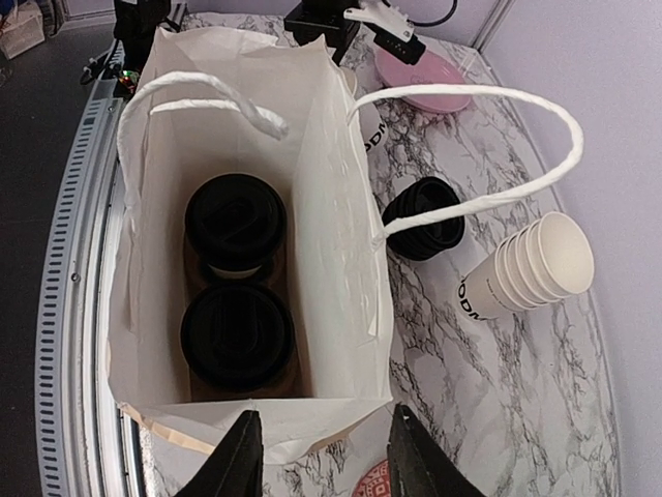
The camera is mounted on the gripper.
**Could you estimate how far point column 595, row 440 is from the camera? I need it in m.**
around 0.400 m

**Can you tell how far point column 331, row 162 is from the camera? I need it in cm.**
around 21.6 cm

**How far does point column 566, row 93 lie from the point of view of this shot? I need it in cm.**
around 55.2 cm

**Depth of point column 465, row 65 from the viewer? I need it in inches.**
around 27.9 in

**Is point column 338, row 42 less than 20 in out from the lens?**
yes

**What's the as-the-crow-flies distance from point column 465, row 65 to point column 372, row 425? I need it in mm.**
around 760 mm

